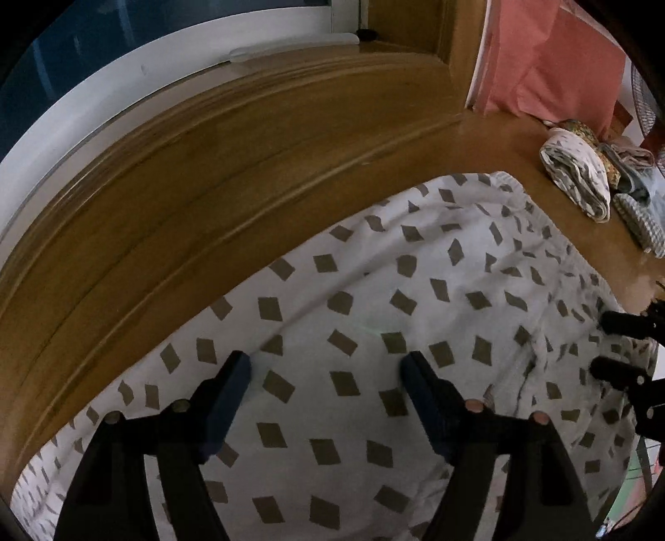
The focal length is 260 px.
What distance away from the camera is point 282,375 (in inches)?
4.58

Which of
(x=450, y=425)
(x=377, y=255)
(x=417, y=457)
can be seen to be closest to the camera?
(x=450, y=425)

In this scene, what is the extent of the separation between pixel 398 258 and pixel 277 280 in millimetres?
70

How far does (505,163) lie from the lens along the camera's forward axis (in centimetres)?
21.4

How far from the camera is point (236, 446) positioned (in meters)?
0.10

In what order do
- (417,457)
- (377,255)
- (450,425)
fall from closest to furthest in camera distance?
(450,425) < (417,457) < (377,255)

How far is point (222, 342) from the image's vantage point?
0.12 metres

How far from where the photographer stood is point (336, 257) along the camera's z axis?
148 millimetres

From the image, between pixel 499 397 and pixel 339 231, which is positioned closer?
pixel 499 397

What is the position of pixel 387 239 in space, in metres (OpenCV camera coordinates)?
(0.036, -0.027, 0.152)

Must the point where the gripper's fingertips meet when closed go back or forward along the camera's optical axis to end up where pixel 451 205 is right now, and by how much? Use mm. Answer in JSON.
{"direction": "forward", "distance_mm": 40}

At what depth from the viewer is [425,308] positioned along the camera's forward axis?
0.429ft

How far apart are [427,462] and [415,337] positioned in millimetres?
65

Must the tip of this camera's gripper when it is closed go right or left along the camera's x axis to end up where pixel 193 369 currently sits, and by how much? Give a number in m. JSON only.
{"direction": "left", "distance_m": 0.071}

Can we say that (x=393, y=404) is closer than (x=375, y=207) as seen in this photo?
Yes

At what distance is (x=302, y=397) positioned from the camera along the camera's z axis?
11.1cm

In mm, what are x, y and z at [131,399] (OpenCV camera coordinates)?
(-115, 67, 104)

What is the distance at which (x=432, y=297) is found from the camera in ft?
0.44

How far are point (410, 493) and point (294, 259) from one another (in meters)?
0.14

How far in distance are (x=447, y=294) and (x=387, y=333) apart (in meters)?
0.04

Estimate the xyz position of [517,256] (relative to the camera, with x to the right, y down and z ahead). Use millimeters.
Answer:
(136, -20, 147)

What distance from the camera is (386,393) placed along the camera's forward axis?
111 millimetres

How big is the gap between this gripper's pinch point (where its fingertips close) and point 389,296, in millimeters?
43

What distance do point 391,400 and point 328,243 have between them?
9.4 centimetres

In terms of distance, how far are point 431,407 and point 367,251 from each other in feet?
0.31

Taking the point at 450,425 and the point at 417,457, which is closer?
the point at 450,425

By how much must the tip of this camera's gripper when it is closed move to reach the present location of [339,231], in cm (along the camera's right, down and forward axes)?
(0.7, -6.7, 2.5)
